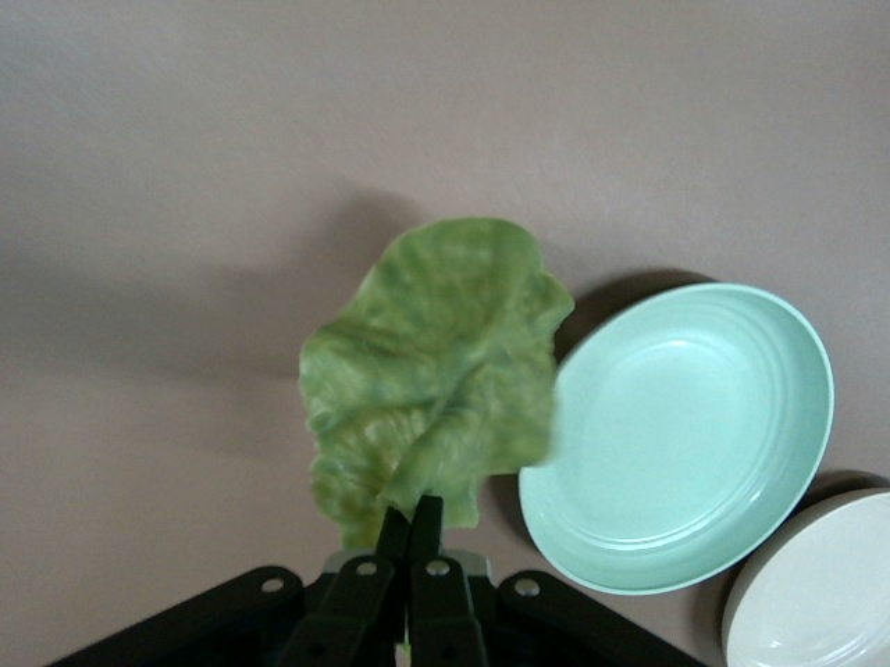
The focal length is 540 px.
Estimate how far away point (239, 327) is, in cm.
24.2
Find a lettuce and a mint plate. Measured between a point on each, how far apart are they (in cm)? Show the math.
Lettuce: pixel (433, 377), depth: about 15.9 cm
Mint plate: pixel (682, 432), depth: about 31.3 cm
Offset in the image plane: about 14.7 cm
Depth offset = 31.3 - 15.9 = 15.4 cm
Distance = sqrt(offset in the image plane^2 + depth offset^2) = sqrt(14.7^2 + 15.4^2) = 21.3 cm
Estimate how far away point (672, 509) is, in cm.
33.2
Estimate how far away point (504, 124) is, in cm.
24.1
